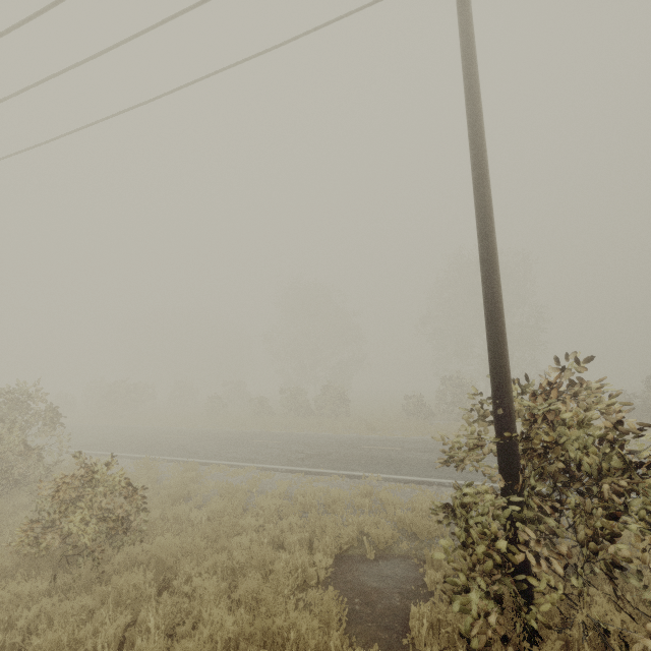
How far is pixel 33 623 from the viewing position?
178 inches

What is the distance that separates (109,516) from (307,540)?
13.2 feet

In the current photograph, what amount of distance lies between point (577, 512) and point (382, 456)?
9.70 m

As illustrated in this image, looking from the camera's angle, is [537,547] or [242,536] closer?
[537,547]

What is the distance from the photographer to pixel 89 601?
490 centimetres

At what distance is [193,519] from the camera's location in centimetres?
776

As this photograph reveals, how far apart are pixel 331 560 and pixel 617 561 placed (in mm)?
4291

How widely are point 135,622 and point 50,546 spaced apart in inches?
86.8

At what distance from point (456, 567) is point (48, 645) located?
5.03 metres

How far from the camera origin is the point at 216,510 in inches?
317

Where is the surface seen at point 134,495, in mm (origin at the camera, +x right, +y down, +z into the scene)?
(-3777, 3374, 6445)

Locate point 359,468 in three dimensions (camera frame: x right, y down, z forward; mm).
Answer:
(1227, 5145, 11719)

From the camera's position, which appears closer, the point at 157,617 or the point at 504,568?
the point at 504,568

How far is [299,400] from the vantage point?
27047 mm

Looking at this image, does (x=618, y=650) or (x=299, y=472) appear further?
(x=299, y=472)

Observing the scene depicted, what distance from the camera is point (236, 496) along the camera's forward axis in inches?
359

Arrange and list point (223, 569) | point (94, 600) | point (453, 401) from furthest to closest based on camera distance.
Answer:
point (453, 401), point (223, 569), point (94, 600)

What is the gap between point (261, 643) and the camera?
414 cm

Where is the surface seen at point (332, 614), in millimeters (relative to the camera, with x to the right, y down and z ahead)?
(94, 4108, 4621)

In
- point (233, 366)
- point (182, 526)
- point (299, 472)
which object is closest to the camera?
point (182, 526)

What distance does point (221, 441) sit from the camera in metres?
16.6
